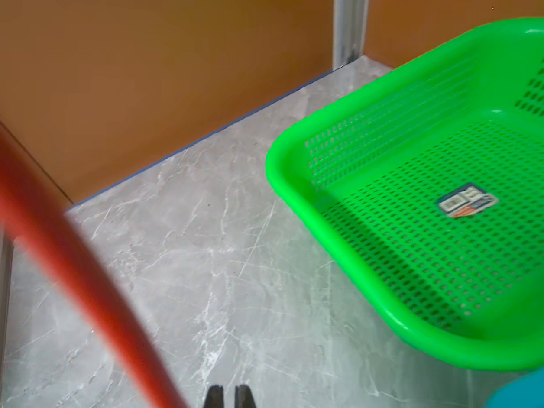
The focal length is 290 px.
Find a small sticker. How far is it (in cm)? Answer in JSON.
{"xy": [462, 203], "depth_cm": 32.8}
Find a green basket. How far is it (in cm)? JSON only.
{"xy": [523, 113], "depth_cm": 37.0}
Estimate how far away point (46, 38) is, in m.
0.40
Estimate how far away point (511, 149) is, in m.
0.36
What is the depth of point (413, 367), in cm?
25.2
